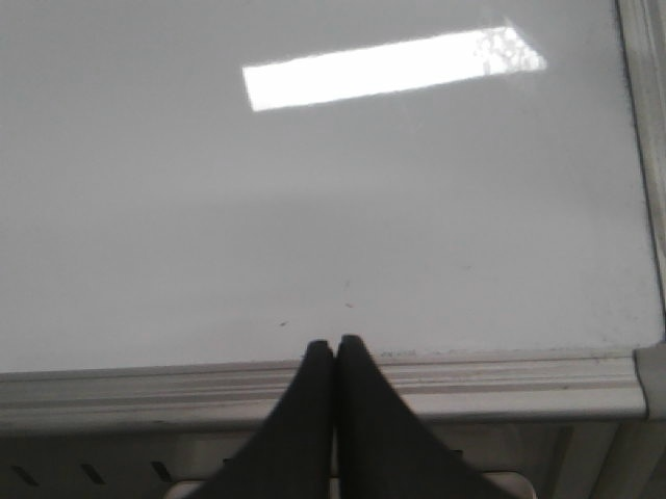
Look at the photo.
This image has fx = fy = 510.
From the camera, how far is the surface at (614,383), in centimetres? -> 16.8 cm, roughly.
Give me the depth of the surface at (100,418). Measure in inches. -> That's 7.2 in.
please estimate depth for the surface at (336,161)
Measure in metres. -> 0.194 m or so.
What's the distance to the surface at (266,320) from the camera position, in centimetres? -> The camera is 18.0 cm from the surface at (266,320).
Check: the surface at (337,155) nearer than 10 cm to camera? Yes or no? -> no
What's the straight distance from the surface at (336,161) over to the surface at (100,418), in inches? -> My estimate is 5.0 in.
